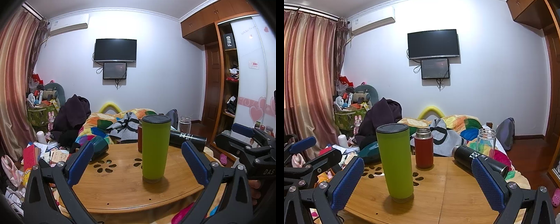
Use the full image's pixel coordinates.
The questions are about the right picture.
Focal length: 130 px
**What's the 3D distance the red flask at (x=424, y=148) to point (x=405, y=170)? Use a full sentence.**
In the real scene, the red flask at (x=424, y=148) and point (x=405, y=170) are separated by 16 centimetres, point to point.

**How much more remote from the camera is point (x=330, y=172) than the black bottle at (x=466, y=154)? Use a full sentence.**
The depth offset of point (x=330, y=172) relative to the black bottle at (x=466, y=154) is 24 centimetres.

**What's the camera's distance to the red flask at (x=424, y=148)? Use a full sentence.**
From the lens, the red flask at (x=424, y=148) is about 39 centimetres away.

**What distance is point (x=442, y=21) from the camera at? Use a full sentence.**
Relative to the camera, point (x=442, y=21) sits at a depth of 161 centimetres.

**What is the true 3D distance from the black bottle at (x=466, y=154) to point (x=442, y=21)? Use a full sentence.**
The distance separating the black bottle at (x=466, y=154) and point (x=442, y=21) is roughly 200 centimetres.

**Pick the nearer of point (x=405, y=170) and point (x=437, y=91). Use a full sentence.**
From the camera's viewpoint, the closer of point (x=405, y=170) and point (x=437, y=91) is point (x=405, y=170).

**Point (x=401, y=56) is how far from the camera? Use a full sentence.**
Point (x=401, y=56) appears at a camera distance of 187 centimetres.

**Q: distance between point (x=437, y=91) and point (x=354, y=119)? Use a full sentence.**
The segment joining point (x=437, y=91) and point (x=354, y=119) has a length of 130 centimetres.

